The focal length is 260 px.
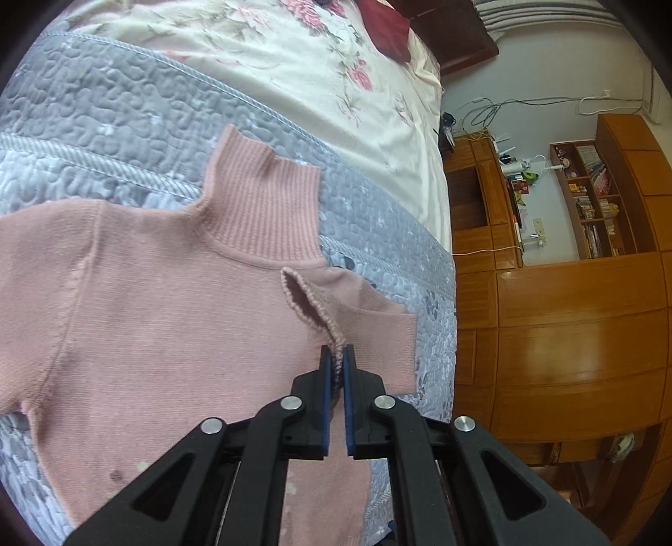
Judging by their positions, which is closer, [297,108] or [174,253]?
[174,253]

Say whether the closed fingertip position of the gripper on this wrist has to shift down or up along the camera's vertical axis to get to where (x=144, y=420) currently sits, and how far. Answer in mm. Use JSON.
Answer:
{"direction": "down", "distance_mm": 80}

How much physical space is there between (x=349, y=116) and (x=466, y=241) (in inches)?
58.48

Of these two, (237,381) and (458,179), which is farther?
(458,179)

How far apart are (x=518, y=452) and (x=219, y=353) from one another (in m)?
1.805

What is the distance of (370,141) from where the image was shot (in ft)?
1.538

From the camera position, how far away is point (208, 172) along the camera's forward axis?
234 mm

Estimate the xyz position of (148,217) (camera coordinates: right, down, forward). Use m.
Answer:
(-0.169, -0.062, 0.181)

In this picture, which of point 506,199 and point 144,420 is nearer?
point 144,420

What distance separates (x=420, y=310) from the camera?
20.34 inches

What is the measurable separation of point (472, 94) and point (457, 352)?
1.868 meters

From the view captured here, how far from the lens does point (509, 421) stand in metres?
1.169

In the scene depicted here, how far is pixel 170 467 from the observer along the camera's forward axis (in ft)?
0.145

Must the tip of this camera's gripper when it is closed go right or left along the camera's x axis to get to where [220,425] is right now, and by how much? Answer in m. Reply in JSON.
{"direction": "left", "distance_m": 0.035}

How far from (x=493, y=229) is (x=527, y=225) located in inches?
28.98

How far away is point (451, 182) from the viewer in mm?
1886

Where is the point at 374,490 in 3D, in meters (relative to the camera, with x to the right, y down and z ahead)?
(0.070, 0.374, 0.358)

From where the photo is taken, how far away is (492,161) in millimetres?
1558

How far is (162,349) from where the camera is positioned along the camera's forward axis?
0.182 m

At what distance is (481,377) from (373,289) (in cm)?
142.2

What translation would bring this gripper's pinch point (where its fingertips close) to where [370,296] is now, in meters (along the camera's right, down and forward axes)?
(0.052, -0.019, 0.255)

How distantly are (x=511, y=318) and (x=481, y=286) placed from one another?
0.306 m

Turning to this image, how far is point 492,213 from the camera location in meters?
1.529

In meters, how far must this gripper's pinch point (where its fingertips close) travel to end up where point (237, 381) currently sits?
0.151

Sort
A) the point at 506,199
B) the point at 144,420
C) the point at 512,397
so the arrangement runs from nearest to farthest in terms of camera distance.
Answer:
the point at 144,420
the point at 512,397
the point at 506,199

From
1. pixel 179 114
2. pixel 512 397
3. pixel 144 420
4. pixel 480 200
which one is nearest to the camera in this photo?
pixel 144 420

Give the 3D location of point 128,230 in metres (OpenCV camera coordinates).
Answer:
(-0.182, -0.048, 0.168)
